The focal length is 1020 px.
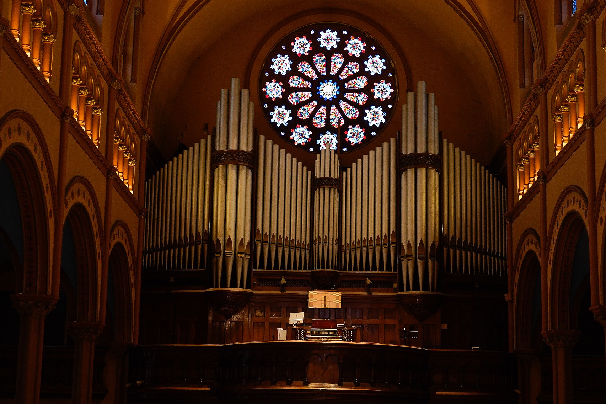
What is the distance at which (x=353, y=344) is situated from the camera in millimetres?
24572

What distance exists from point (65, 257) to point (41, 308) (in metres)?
4.94

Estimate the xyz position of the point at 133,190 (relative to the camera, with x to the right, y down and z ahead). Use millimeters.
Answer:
(-4486, -311, 27006)

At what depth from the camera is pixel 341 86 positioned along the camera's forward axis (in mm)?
32177

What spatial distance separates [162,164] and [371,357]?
9771 millimetres

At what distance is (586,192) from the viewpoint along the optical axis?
19604 millimetres

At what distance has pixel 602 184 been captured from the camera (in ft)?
60.7

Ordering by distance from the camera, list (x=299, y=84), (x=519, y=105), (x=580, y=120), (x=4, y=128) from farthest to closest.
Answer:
1. (x=299, y=84)
2. (x=519, y=105)
3. (x=580, y=120)
4. (x=4, y=128)

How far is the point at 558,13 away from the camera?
22624mm

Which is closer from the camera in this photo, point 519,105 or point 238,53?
point 519,105

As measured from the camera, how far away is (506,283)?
2784cm

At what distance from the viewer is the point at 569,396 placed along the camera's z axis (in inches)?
878

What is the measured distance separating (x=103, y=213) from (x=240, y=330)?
603 centimetres

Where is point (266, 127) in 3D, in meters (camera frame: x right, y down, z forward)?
(-1.14, -2.30, 31.80)

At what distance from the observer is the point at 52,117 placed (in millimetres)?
19053

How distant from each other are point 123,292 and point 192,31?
8.36 meters

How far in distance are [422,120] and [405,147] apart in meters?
0.89

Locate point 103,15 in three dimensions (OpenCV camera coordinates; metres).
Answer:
(-4.53, -4.22, 23.29)

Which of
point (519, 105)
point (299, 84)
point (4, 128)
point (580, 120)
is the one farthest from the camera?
point (299, 84)

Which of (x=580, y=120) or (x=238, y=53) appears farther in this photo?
(x=238, y=53)

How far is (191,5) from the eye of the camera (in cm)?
2820

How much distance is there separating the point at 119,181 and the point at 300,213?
18.8 ft

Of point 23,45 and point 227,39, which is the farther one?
point 227,39
